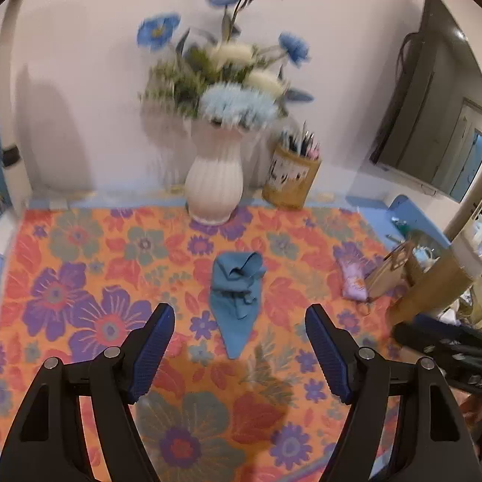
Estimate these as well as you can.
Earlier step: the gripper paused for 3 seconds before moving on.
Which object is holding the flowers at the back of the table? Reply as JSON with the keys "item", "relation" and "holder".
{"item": "flowers", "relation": "in", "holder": "vase"}
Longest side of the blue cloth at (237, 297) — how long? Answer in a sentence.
I'd put the blue cloth at (237, 297) at 122 mm.
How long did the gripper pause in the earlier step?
The gripper paused for 3 seconds.
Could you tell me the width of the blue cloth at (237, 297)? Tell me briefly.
Around 63 mm across.
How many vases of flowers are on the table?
There is one vase of flowers on the table.
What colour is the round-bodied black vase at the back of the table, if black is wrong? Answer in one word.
White
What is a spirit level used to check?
A spirit level is used to check whether a surface is perfectly horizontal or vertical.
